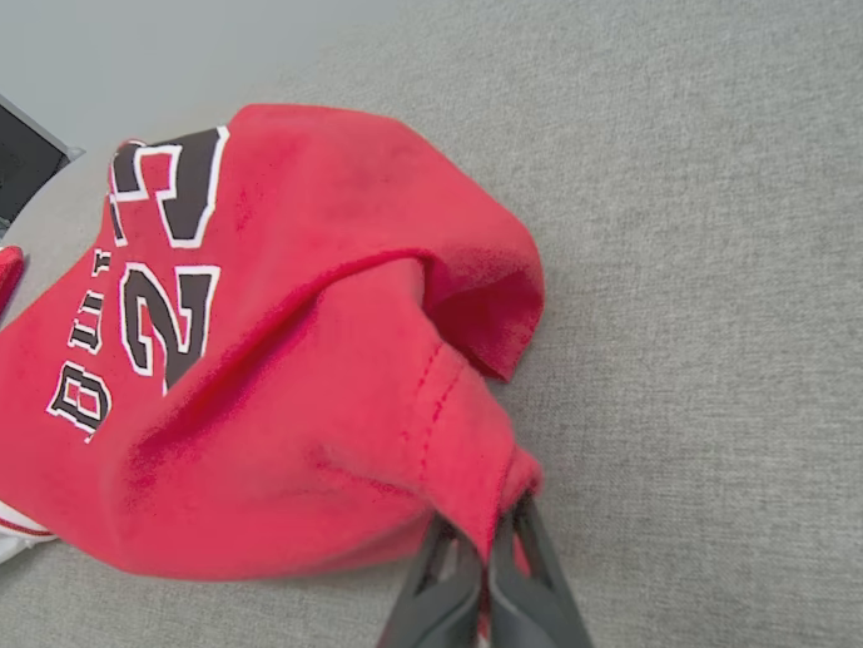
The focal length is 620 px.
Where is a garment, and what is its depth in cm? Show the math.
Location: (223, 416)
Opposite edges: (200, 578), (207, 131)
Size in pixels = √((207 − 200)² + (578 − 131)²) = 447 px
Real size ≈ 11.7 cm
Distance from the camera = focal length × real size ÷ size in pixels = 620 × 11.7 ÷ 447 = 16.2 cm
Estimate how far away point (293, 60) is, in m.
0.391
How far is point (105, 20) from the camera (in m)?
0.721
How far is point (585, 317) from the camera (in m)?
0.184
